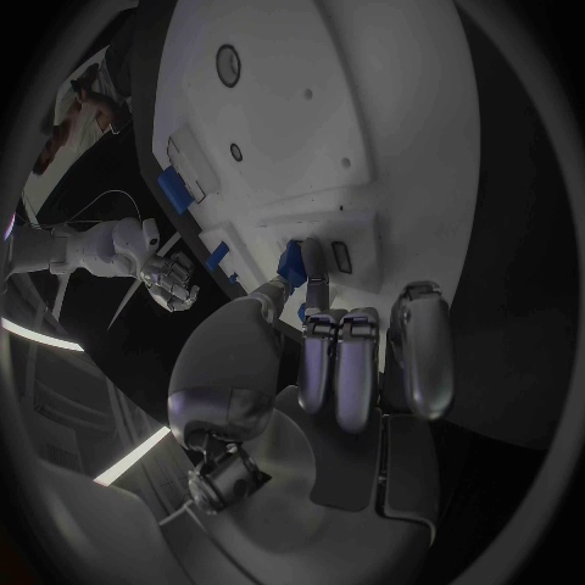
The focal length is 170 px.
Between pixel (301, 201) and pixel (390, 204), the more distant from the lens is pixel (301, 201).
Between pixel (425, 233) and pixel (358, 273), the distance is 2.0 in.
From where the picture was taken, pixel (358, 273) is about 4.5 in away.
The range from the camera to pixel (279, 116) is 2.7 in.
Between pixel (425, 233) and pixel (324, 227), the object deeper in the scene is pixel (324, 227).
